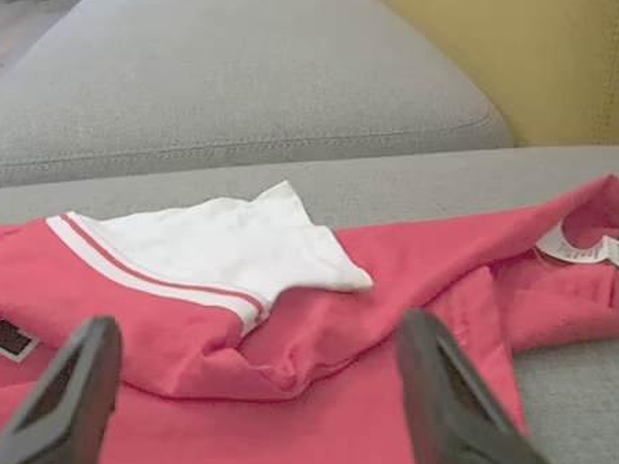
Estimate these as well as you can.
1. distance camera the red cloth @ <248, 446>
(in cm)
approx. 21.1 centimetres
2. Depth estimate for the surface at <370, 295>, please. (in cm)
approx. 26.6 centimetres
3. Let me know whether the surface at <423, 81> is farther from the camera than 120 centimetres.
nope
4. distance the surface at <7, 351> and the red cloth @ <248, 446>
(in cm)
approx. 9.4 centimetres
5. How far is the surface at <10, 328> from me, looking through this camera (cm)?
approx. 23.7 centimetres
